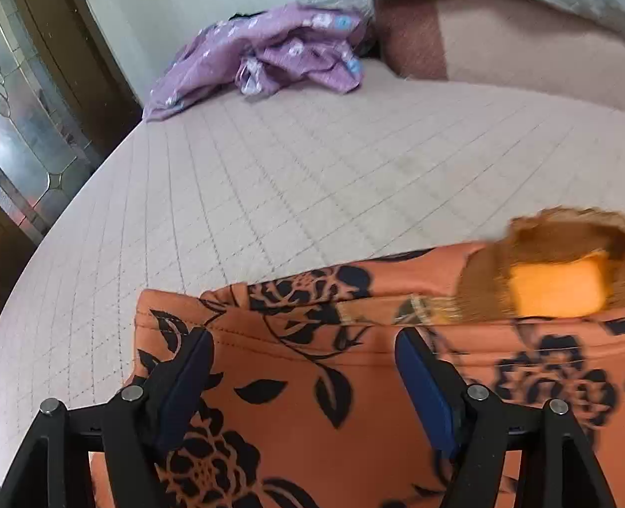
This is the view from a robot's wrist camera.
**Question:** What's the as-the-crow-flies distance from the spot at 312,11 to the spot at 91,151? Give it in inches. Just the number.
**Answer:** 30.7

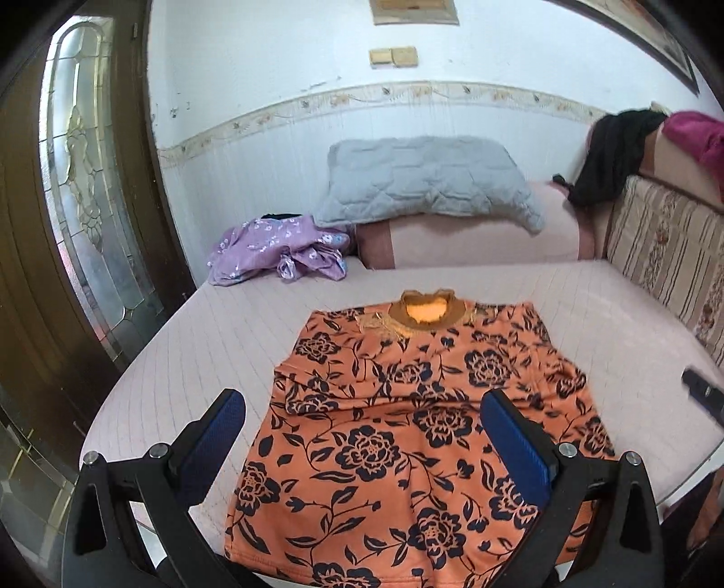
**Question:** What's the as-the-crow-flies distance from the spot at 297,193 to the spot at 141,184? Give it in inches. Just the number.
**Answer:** 26.6

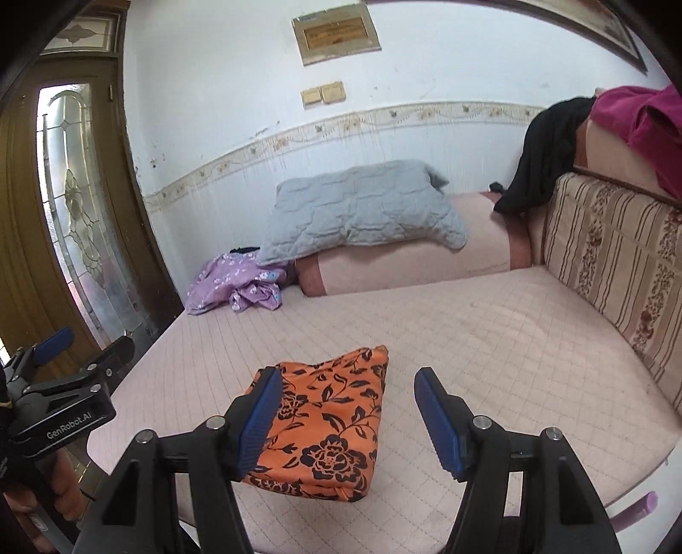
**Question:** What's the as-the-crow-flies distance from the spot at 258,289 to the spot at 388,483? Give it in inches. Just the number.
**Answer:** 24.7

